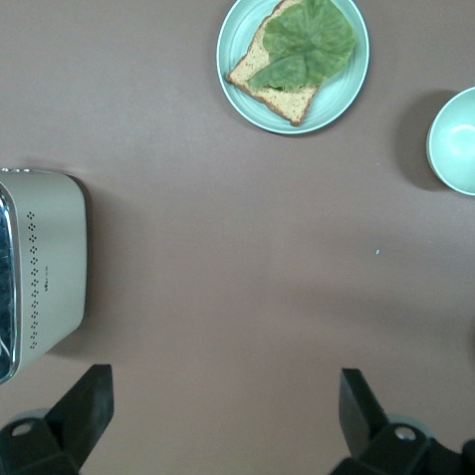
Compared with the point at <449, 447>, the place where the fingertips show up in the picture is higher.
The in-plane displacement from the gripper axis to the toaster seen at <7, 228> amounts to 24.9 centimetres to the left and 5.6 centimetres up.
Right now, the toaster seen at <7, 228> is 35.6 centimetres from the gripper tips.
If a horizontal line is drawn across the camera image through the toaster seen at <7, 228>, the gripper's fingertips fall below it.
